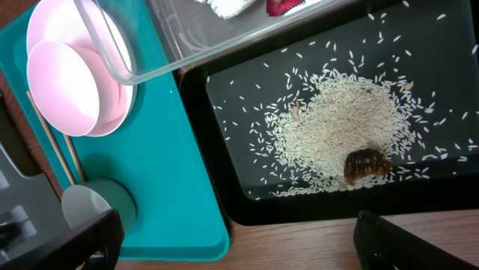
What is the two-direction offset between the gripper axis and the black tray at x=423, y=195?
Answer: right: 17.5 cm, then down: 7.6 cm
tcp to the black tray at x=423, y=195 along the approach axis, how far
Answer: 11.2 cm
